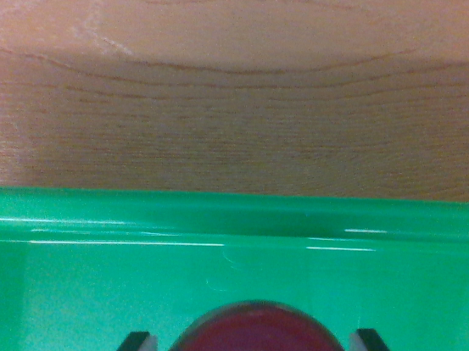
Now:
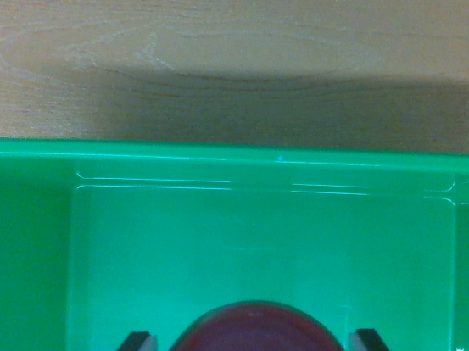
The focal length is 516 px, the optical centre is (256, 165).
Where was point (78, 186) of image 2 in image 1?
out of view
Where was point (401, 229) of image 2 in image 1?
out of view
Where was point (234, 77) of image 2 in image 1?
[227, 67]
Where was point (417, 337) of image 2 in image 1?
out of view
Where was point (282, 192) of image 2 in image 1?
[304, 249]
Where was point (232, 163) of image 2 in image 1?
[221, 232]
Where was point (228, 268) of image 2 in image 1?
out of view
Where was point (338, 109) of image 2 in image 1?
[392, 117]
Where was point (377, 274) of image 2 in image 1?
out of view
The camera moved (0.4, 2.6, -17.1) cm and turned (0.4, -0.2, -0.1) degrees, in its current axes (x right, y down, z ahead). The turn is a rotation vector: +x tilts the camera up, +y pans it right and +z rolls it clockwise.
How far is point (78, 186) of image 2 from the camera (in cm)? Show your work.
Match in image 1: out of view, so can't triangulate
Depth by eye ≈ 45.8 cm
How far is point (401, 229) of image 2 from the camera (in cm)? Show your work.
Match in image 1: out of view, so can't triangulate
Depth by eye ≈ 46.6 cm
